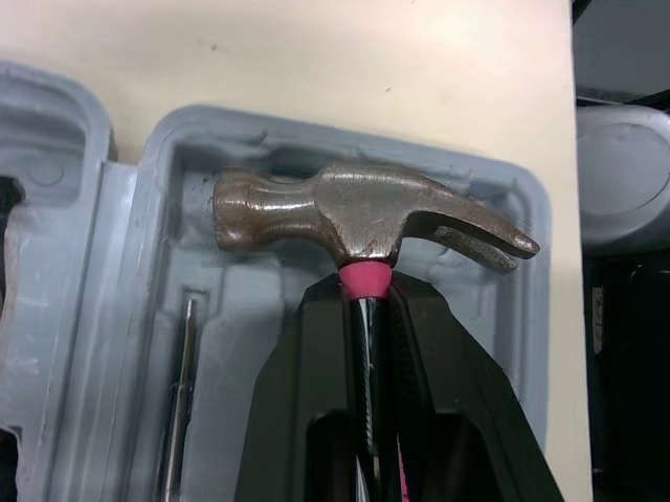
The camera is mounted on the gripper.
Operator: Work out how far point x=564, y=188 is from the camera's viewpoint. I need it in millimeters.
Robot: About 145 mm
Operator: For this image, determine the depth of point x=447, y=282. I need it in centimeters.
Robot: About 12.6 cm
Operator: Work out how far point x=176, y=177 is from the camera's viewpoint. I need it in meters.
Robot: About 0.115 m
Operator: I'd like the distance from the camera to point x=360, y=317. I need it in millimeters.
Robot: About 87 mm
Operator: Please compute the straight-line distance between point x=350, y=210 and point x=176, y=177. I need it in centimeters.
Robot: About 5.2 cm
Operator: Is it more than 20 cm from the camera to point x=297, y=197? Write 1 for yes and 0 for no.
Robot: 0
